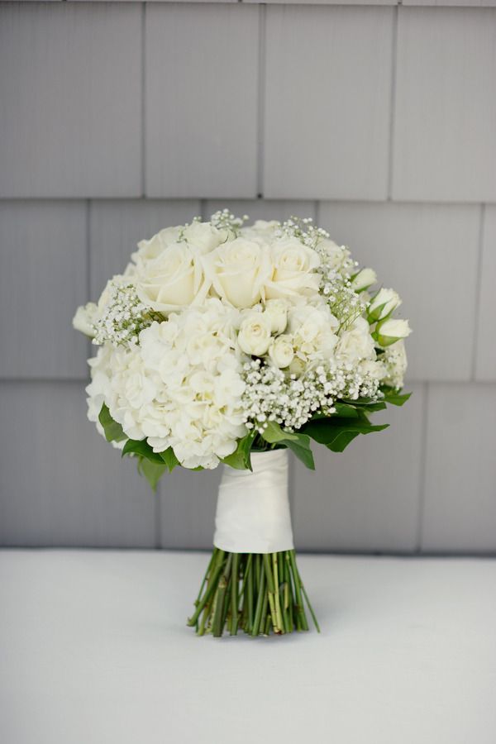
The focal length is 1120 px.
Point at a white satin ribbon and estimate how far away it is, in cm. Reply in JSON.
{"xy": [255, 507], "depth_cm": 91.1}
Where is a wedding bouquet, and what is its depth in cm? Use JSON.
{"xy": [241, 385], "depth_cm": 82.4}
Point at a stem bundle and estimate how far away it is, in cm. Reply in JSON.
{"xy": [252, 595], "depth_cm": 92.0}
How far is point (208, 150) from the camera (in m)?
1.069
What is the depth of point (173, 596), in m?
1.010
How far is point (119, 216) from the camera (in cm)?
108.3
